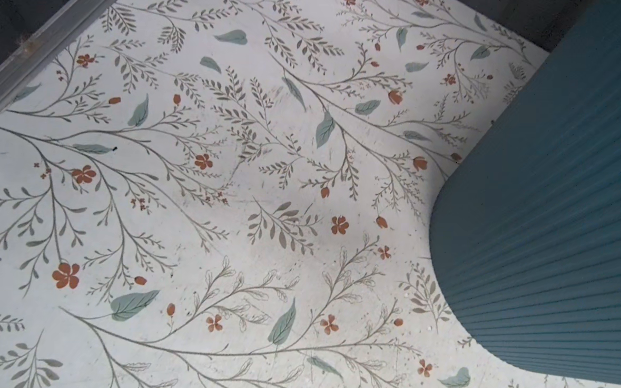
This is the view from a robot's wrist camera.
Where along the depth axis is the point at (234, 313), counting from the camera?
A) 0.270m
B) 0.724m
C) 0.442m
A

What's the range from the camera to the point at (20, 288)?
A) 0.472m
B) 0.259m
B

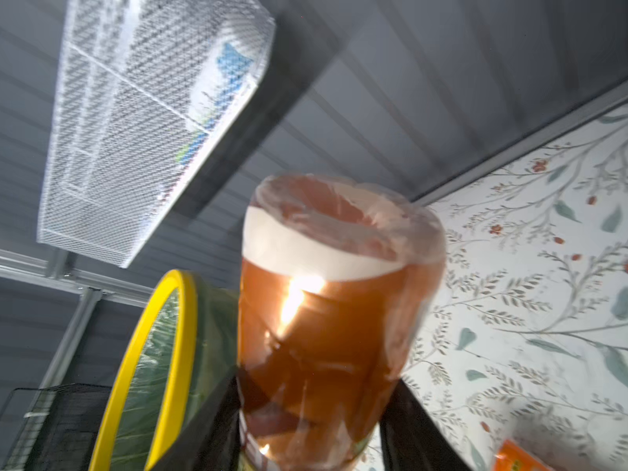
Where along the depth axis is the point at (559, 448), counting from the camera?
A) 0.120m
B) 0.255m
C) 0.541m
B

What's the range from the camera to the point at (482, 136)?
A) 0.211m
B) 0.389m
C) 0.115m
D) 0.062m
B

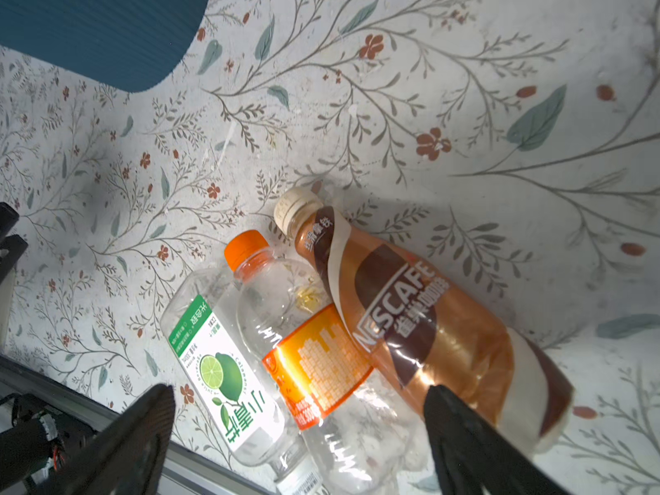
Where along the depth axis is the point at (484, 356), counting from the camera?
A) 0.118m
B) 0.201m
A

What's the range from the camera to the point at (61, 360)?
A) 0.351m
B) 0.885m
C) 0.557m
A

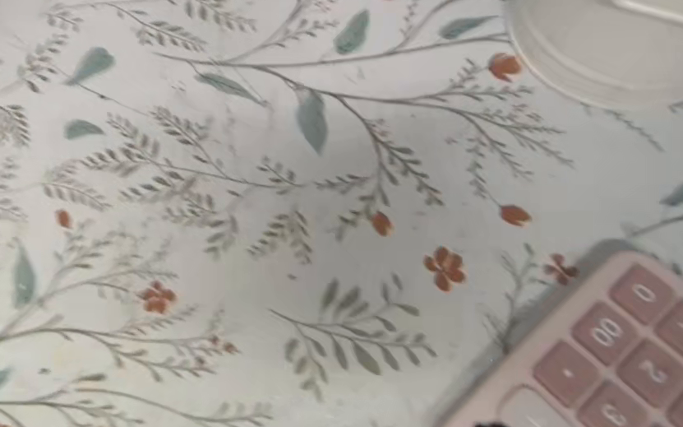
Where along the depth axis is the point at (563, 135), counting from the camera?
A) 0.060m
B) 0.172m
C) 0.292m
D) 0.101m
C

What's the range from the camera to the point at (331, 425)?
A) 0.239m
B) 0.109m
A

